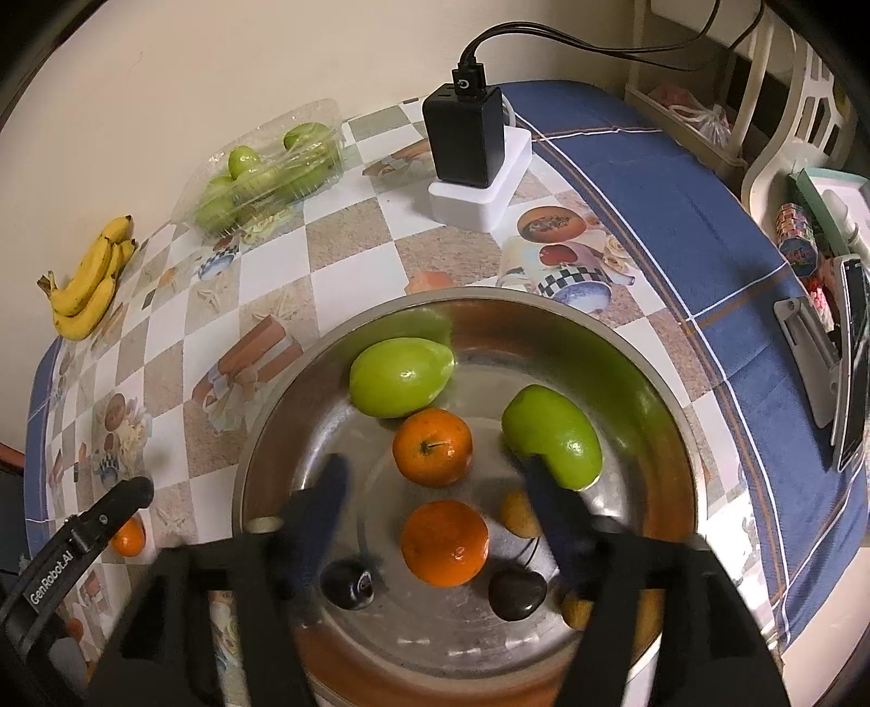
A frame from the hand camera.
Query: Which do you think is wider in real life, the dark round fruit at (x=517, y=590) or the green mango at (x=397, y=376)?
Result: green mango
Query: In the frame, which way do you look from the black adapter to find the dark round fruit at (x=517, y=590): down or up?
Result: down
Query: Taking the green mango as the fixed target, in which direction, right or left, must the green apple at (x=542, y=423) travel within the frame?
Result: left
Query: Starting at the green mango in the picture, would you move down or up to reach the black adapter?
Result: up
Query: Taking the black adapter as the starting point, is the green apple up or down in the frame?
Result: down
